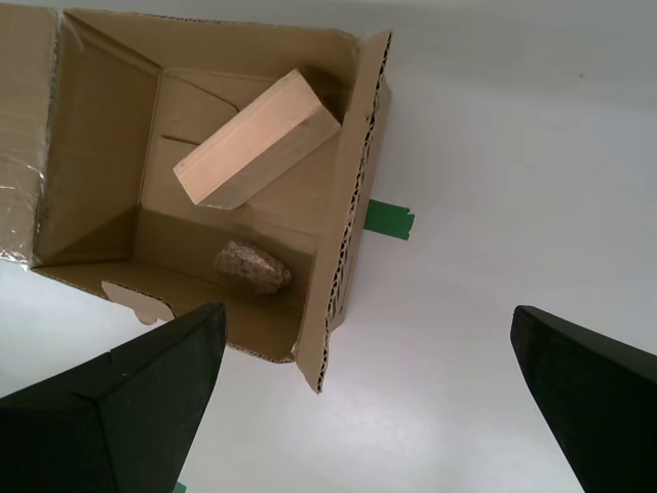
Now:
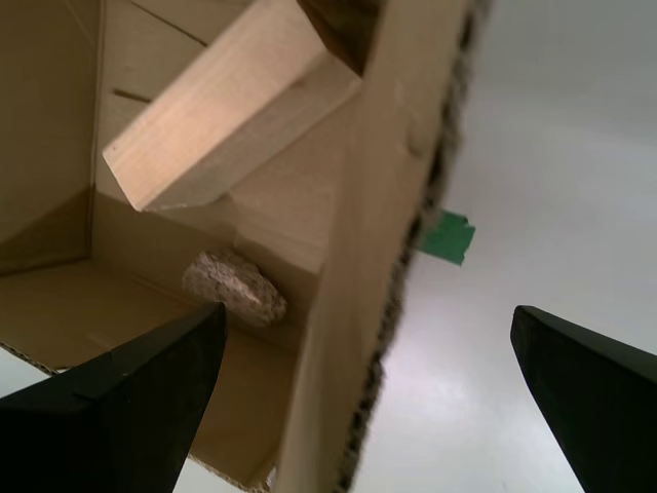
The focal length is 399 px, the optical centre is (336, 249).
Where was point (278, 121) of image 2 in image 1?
[290, 147]
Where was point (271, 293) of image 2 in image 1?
[280, 266]
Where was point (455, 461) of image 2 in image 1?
[414, 385]
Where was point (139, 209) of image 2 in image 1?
[196, 204]
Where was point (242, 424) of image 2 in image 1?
[268, 337]
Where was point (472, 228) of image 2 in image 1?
[412, 215]
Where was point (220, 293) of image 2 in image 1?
[244, 267]
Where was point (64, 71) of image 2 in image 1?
[132, 121]
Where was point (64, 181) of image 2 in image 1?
[121, 198]
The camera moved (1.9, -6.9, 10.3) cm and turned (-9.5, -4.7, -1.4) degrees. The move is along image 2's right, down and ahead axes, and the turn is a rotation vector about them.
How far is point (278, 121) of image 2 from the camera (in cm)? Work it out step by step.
Same point in image 1: (290, 147)
Lens distortion: small
With the camera's turn undone = (290, 147) rotated by (9.5, 4.7, 1.4) degrees = (325, 73)
Parallax in y = 73 - 121 = -48 px
Pixels from centre = 73 - 249 = -176 px
Depth = (focal length * move down - pixels from centre * move ahead) / parallax = (399 * (-6.9) - (-176) * 10.3) / (-48) = (-2753.1 - (-1812.8)) / (-48) = -940.3 / (-48) = 19.6 cm
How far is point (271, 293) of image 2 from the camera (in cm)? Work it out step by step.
Same point in image 1: (280, 266)
Lens distortion: small
With the camera's turn undone = (280, 266) rotated by (9.5, 4.7, 1.4) degrees = (313, 199)
Parallax in y = 199 - 293 = -94 px
Pixels from centre = 199 - 249 = -50 px
Depth = (focal length * move down - pixels from centre * move ahead) / parallax = (399 * (-6.9) - (-50) * 10.3) / (-94) = (-2753.1 - (-515)) / (-94) = -2238.1 / (-94) = 23.8 cm
